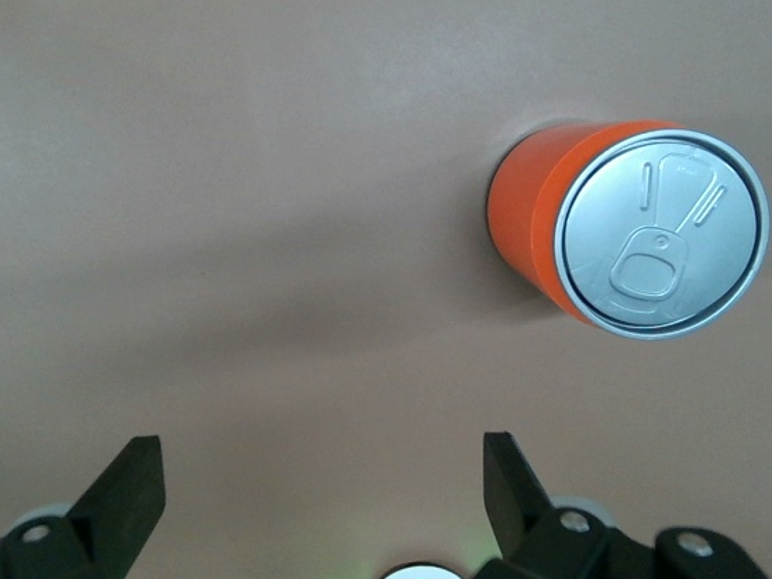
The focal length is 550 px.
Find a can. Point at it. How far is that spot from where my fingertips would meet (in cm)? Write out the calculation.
Where the fingertips would meet: pixel (324, 441), depth ≈ 16.4 cm
Can: pixel (636, 220), depth ≈ 41.4 cm
Forward = object depth − fingertip depth = 41.4 − 16.4 = 25.0 cm
Right of the fingertips ≈ 22.2 cm
Down from the fingertips ≈ -7.7 cm
Straight-line distance = √(forward² + right² + down²) = √(25.0² + 22.2² + (-7.7)²) = 34.3 cm
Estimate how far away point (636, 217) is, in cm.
41.4
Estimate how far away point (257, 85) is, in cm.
59.7
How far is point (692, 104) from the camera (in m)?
0.590
